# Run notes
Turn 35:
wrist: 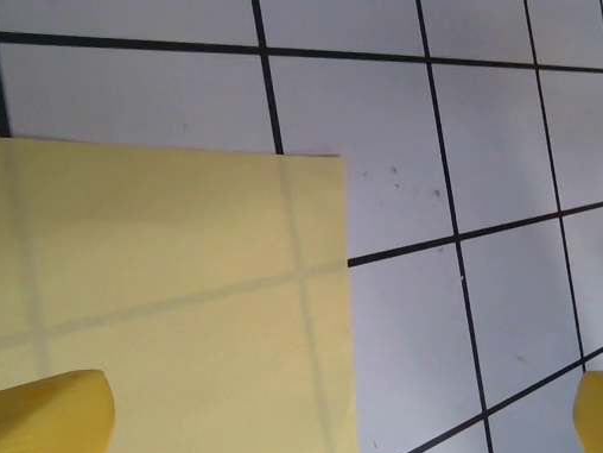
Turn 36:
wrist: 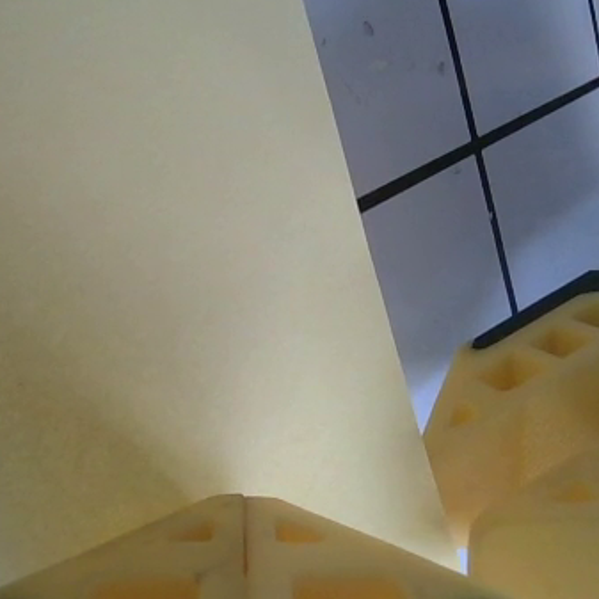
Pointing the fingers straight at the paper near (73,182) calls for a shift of three centimetres left and three centimetres up.
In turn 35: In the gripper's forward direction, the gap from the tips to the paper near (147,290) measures eight centimetres.
